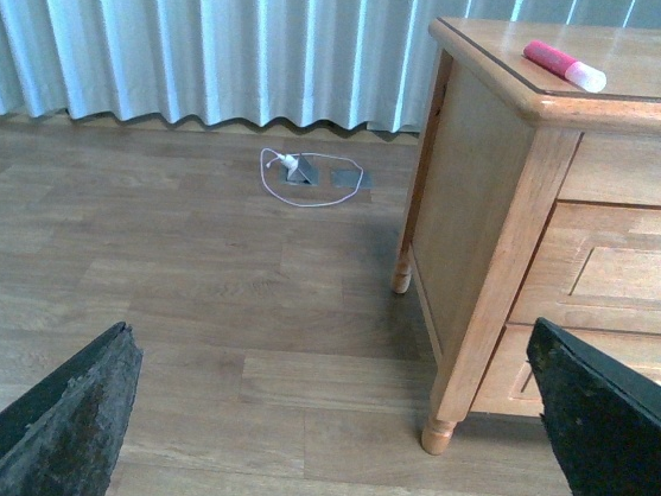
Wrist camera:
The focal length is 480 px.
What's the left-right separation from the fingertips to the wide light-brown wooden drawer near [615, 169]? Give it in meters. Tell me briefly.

Approximately 0.278 metres to the right.

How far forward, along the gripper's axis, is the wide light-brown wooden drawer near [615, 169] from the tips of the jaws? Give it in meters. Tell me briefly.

The wide light-brown wooden drawer near [615, 169]: 0.303 metres.

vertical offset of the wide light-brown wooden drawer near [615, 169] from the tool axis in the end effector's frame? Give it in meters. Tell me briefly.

Go 0.076 metres down.

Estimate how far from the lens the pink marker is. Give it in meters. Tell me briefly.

0.370 metres.

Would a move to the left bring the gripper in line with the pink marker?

no

